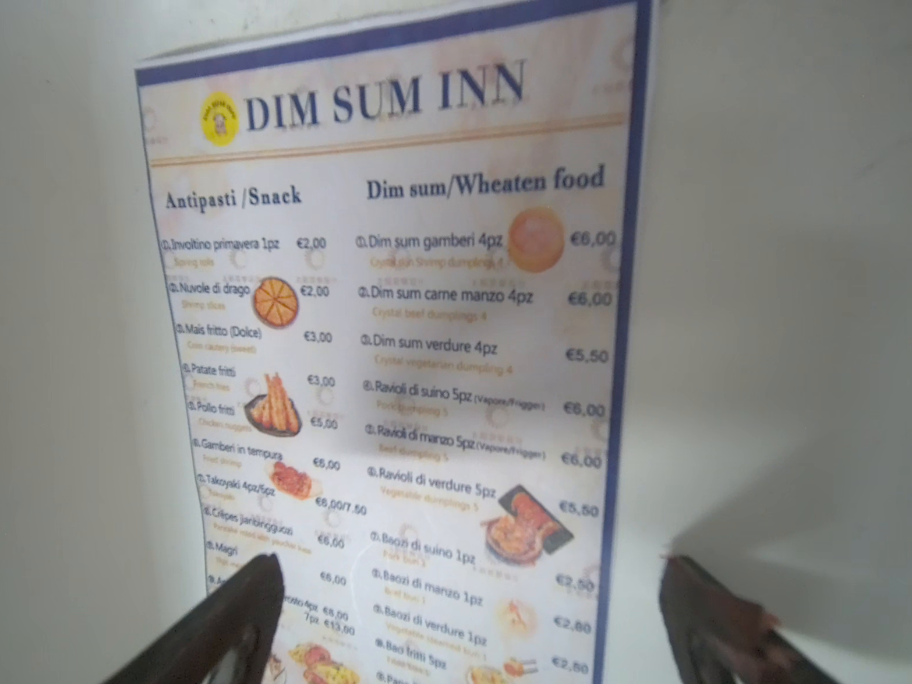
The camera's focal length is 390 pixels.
distance from fingertips to the DIM SUM INN menu at pixel column 394, row 171 - 9.3 cm
